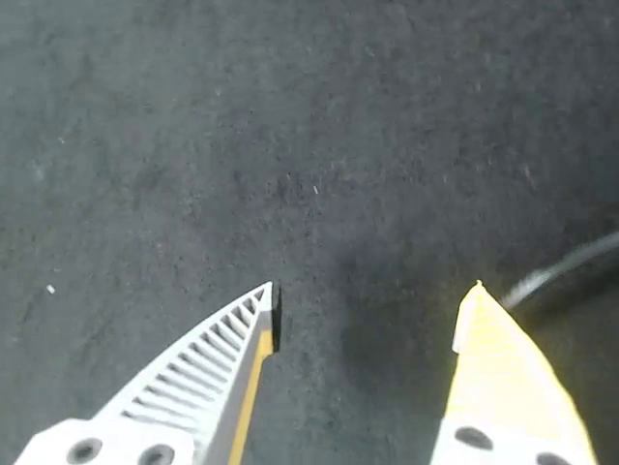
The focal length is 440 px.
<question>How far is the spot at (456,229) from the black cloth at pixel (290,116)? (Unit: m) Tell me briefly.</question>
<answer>Best guess: 0.070m.</answer>
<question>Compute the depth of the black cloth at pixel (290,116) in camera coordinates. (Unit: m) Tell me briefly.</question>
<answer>0.160m or so.</answer>
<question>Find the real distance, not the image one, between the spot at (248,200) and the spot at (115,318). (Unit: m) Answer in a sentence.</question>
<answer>The distance is about 0.068m.</answer>
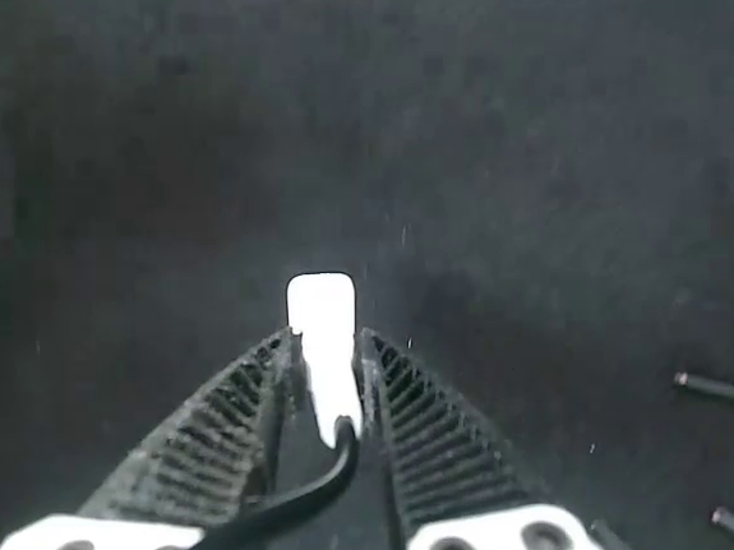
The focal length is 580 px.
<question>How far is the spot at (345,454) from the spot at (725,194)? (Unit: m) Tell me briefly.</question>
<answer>Best guess: 0.137m.</answer>
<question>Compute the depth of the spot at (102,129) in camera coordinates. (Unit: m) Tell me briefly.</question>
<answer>0.169m or so.</answer>
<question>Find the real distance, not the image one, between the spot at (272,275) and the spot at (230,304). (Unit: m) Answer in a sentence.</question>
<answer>The distance is about 0.016m.</answer>
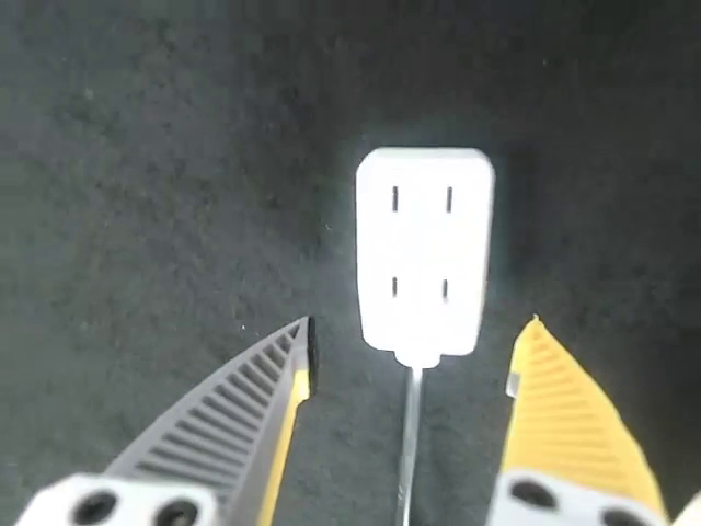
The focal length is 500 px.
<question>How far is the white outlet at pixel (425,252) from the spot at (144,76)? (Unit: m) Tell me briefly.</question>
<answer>Best guess: 0.086m.</answer>
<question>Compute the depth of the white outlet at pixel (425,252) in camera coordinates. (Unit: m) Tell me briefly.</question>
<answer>0.112m or so.</answer>
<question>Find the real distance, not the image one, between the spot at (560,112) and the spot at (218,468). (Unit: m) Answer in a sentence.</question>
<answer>The distance is about 0.106m.</answer>
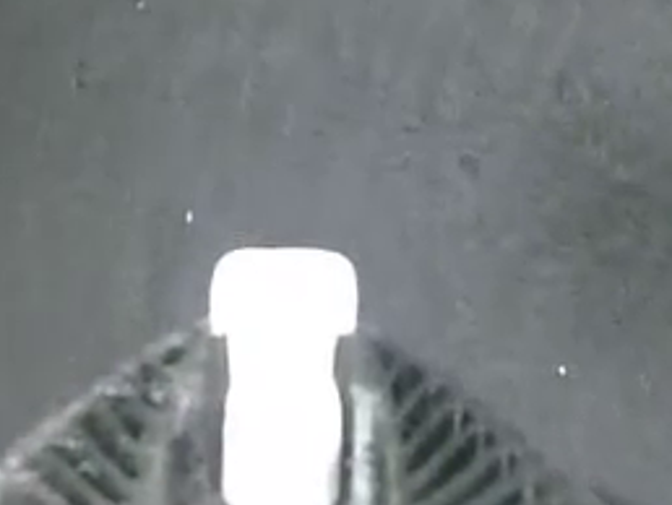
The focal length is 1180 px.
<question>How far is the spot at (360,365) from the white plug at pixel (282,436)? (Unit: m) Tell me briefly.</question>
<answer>Best guess: 0.011m.</answer>
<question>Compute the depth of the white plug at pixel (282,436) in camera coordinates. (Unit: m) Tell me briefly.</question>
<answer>0.123m or so.</answer>
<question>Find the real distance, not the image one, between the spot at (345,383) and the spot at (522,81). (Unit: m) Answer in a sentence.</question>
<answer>The distance is about 0.071m.</answer>
